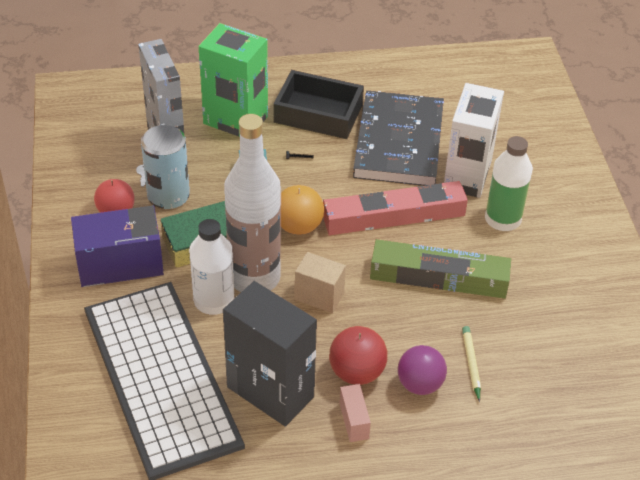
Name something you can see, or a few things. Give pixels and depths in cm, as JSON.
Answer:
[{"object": "keyboard", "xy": [163, 381], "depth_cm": 162.2}, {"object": "bottle", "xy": [211, 268], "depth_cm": 165.1}]

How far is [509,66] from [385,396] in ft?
2.463

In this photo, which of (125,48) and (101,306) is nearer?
(101,306)

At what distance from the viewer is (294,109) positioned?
197.0 cm

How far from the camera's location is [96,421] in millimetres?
1596

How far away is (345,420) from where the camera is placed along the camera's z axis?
1.594 meters

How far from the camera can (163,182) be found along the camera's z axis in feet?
5.957

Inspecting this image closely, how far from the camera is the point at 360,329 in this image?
1.622 meters

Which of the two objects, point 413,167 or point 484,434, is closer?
point 484,434

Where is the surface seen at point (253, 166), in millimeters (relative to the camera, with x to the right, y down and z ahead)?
(-88, -97, 1592)

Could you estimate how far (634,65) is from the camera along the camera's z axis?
3108 millimetres

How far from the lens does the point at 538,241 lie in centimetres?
183.6

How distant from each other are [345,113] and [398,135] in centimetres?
11.3

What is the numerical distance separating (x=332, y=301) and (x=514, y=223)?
0.328 metres

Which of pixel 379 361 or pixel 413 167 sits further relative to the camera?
pixel 413 167

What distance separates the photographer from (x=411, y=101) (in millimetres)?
2017

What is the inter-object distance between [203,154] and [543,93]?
1.957 feet

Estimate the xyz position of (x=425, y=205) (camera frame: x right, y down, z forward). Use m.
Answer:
(0.160, -0.052, 1.832)
